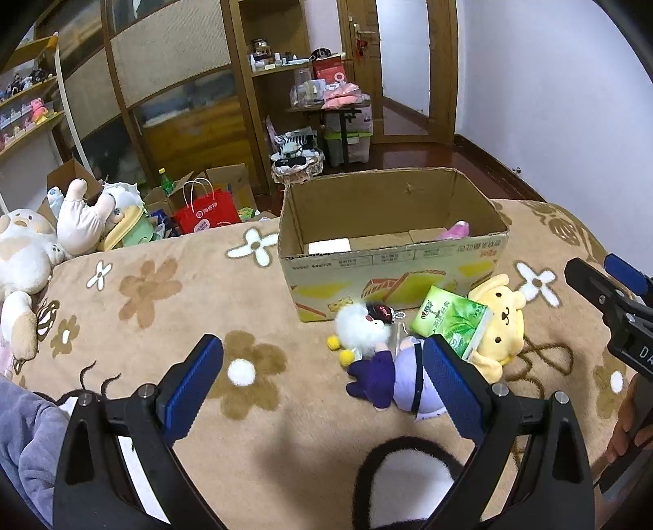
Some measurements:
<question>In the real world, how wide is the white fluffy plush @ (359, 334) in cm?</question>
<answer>The width of the white fluffy plush @ (359, 334) is 5.1 centimetres.</answer>
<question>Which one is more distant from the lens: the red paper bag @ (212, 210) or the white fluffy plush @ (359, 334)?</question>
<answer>For the red paper bag @ (212, 210) versus the white fluffy plush @ (359, 334), the deeper object is the red paper bag.</answer>
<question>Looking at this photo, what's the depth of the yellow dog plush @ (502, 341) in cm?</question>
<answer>The yellow dog plush @ (502, 341) has a depth from the camera of 19.0 centimetres.</answer>
